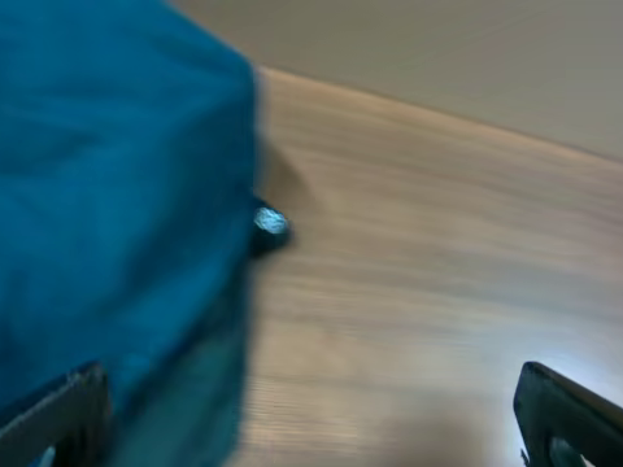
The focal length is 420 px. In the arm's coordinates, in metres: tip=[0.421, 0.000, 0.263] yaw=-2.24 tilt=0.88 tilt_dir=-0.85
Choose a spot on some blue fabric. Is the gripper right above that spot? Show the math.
Blue fabric: at (77, 101)
Going straight down, the gripper lands at: (239, 404)
Error right in the image: about -0.114 m
Error up in the image: about 0.155 m
Image right, in the arm's axes = (cos(yaw), sin(yaw)) = (cos(-2.24), sin(-2.24)) = (-0.620, -0.784)
Image up, in the arm's axes = (-sin(yaw), cos(yaw)) = (0.784, -0.620)
Move = error right * image right + error up * image up = -0.114 * (-0.620, -0.784) + 0.155 * (0.784, -0.620) = (0.192, -0.007) m
Target = tip + move = (0.421, 0.000) + (0.192, -0.007) = (0.613, -0.007) m
Distance to move = sqrt(0.192^2 + (-0.007)^2) = 0.192 m
Lined up (within 0.02 m)? 0.192 >= 0.02, so no
